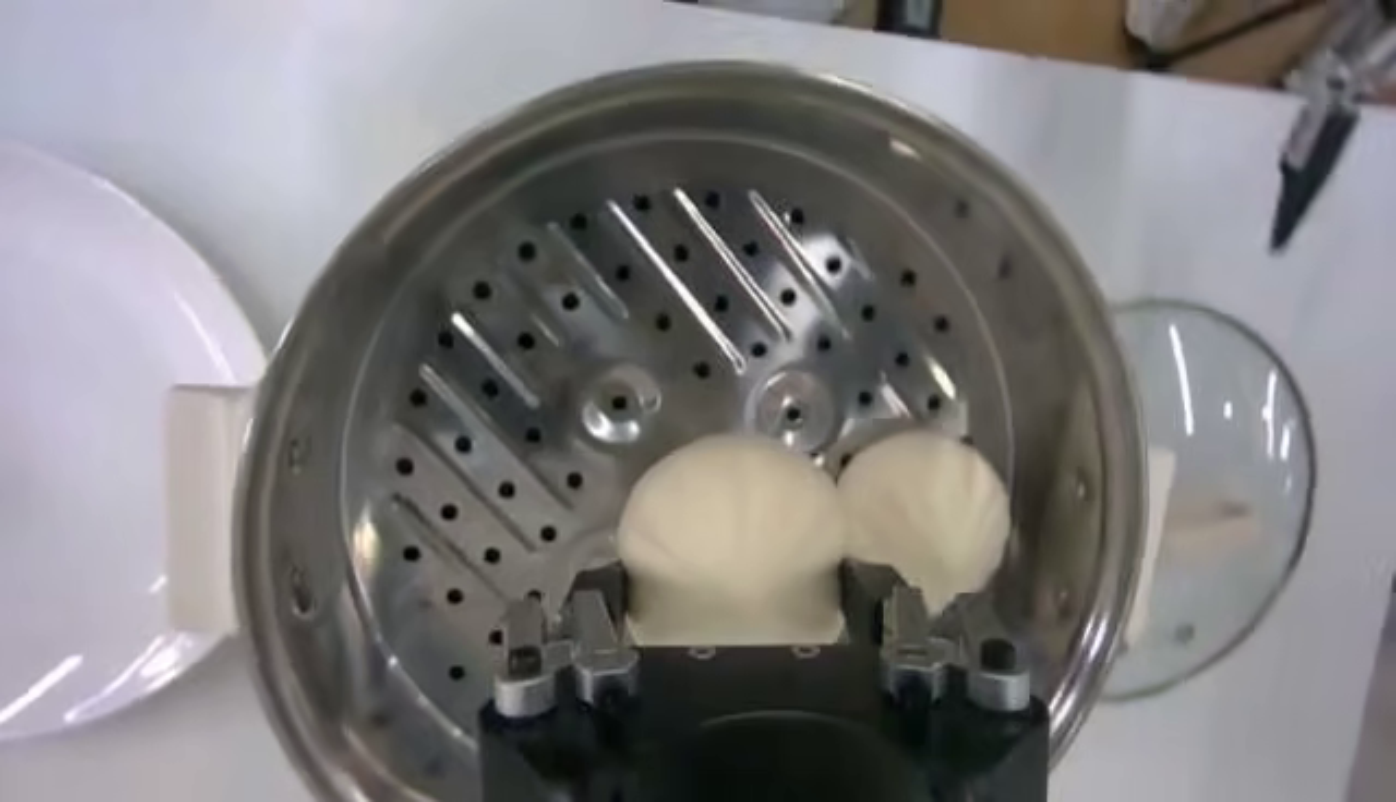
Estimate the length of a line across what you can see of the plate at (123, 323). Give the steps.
True span ≈ 27.5 cm
Opposite edges: (131, 199), (131, 702)
Apparent span = 702 − 199 = 503 px
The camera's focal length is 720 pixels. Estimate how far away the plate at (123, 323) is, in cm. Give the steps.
Depth = focal length × true span ÷ apparent span = 720 × 27.5 ÷ 503 = 39.4 cm
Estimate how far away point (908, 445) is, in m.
0.287
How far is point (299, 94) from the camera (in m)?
0.381
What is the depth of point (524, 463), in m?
0.287
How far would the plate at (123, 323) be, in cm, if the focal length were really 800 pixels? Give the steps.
Depth = focal length × true span ÷ apparent span = 800 × 27.5 ÷ 503 = 43.7 cm
